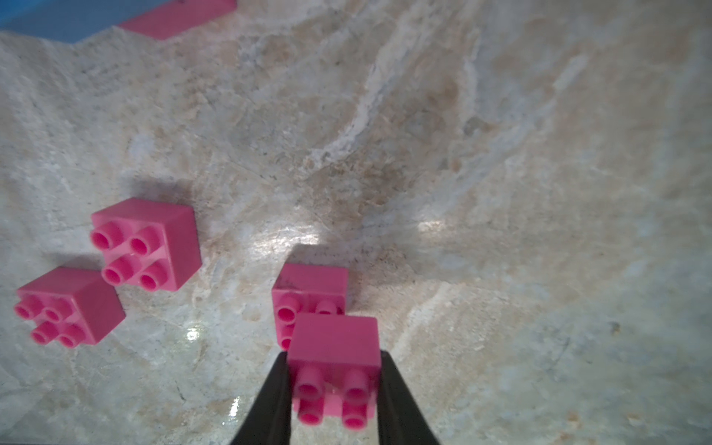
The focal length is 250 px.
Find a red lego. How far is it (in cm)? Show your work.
Position in the image: (335, 353)
Endpoints: (289, 368), (379, 374)
Span in pixels = √((379 - 289)² + (374 - 368)²) = 90 px
Real span ≈ 3.0 cm
Depth = focal length × real span / span in pixels = 250 × 3.0 / 90 = 8.3 cm
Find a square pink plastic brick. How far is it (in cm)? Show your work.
Position in the image: (70, 302)
Endpoints: (49, 272), (88, 344)
Span in pixels = √((88 - 49)² + (344 - 272)²) = 82 px
Real span ≈ 4.1 cm
Depth = focal length × real span / span in pixels = 250 × 4.1 / 82 = 12.5 cm
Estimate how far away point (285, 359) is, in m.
0.089
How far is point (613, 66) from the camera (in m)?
0.080
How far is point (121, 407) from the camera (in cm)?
18.9
